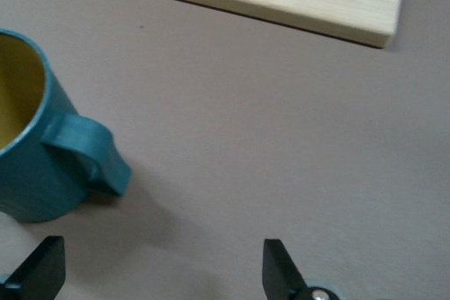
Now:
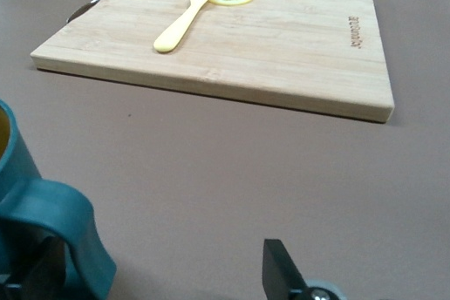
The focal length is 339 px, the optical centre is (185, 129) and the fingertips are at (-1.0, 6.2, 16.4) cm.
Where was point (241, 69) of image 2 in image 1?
out of view
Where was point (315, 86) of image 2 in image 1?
[322, 7]
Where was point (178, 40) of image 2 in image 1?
out of view
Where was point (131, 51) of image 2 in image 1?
out of view
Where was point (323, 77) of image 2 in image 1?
out of view
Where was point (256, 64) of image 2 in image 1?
out of view
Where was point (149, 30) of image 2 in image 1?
out of view
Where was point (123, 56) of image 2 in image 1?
out of view
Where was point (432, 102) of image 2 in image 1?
[436, 28]
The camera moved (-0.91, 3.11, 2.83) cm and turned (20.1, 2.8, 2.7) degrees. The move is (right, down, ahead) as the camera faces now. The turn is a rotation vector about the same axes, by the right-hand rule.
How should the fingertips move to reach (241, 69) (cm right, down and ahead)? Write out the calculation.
Match in image 1: out of view, so can't triangulate
Depth by eye ≈ 29.7 cm
Right of the camera = (x - centre x) · depth / focal length = (241 - 185) · 29.7 / 339 = 4.9 cm
Down from the camera = (y - centre y) · depth / focal length = (69 - 129) · 29.7 / 339 = -5.3 cm
From the fingertips = (right, down, depth) - fingertips = (4.9, -5.3, 29.7) - (-1.0, 6.2, 16.4) = (5.9, -11.5, 13.3) cm
If I closed now, would that point be between the fingertips? no
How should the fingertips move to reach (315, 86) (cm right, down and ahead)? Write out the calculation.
Match in image 1: (322, 7)
Lens distortion: small
Corrected for the turn = (322, 7) rotated by (-20.1, -2.8, -2.7) degrees = (293, 126)
Disparity in y = 126 - 86 = 40 px
Pixels from centre = 126 - 129 = -3 px
Depth = (focal length · move down - pixels from centre · move ahead) / disparity = (339 · 3.11 - (-3) · 2.83) / 40 = (1054.29 - (-8.49)) / 40 = 1062.78 / 40 = 26.6 cm
Right of the camera = (x - centre x) · depth / focal length = (315 - 185) · 26.6 / 339 = 10.2 cm
Down from the camera = (y - centre y) · depth / focal length = (86 - 129) · 26.6 / 339 = -3.4 cm
From the fingertips = (right, down, depth) - fingertips = (10.2, -3.4, 26.6) - (-1.0, 6.2, 16.4) = (11.2, -9.6, 10.2) cm
If I closed now, would that point be between the fingertips? no
